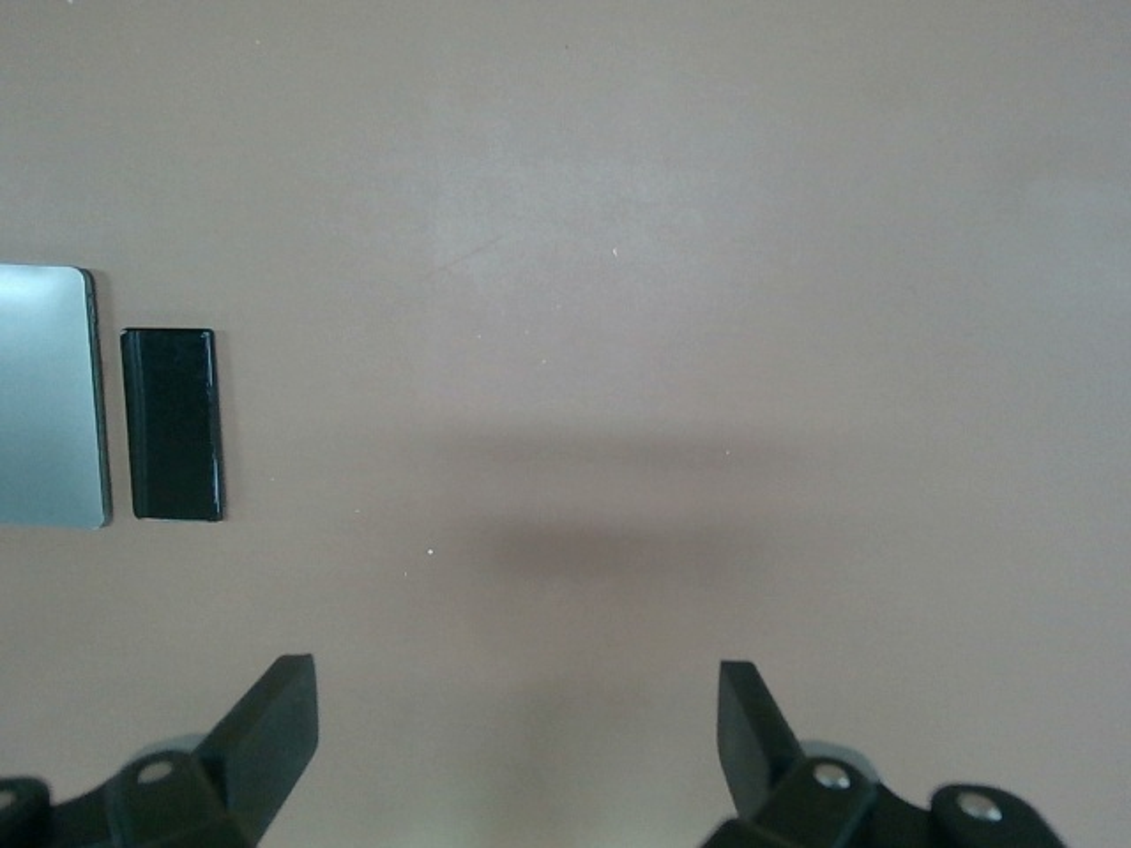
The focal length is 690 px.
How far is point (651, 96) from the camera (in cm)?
50.9
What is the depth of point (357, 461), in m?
0.56
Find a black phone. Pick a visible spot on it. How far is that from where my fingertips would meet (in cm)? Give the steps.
Where the fingertips would meet: at (524, 675), depth ≈ 16.4 cm
Black phone: at (166, 363), depth ≈ 54.3 cm
Forward = object depth - fingertip depth = 54.3 - 16.4 = 37.9 cm
Right of the fingertips ≈ -31.2 cm
Down from the fingertips ≈ -11.1 cm
Distance = √(forward² + right² + down²) = √(37.9² + (-31.2)² + (-11.1)²) = 50.3 cm
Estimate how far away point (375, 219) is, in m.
0.53
